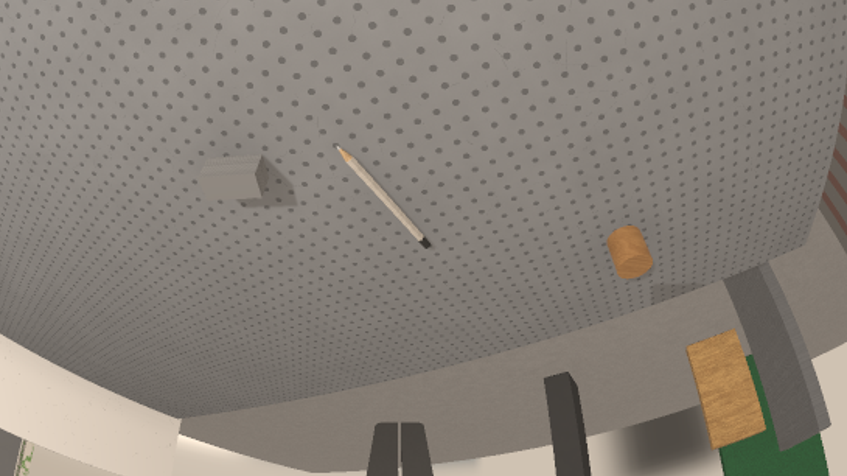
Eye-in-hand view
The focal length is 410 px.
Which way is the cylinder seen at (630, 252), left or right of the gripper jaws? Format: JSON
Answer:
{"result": "right"}
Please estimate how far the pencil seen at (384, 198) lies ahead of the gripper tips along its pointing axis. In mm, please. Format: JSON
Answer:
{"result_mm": 224}
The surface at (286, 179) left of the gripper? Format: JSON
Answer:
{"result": true}
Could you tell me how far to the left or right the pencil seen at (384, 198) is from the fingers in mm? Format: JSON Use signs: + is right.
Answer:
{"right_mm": -10}
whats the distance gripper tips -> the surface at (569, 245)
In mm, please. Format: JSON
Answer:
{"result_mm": 309}
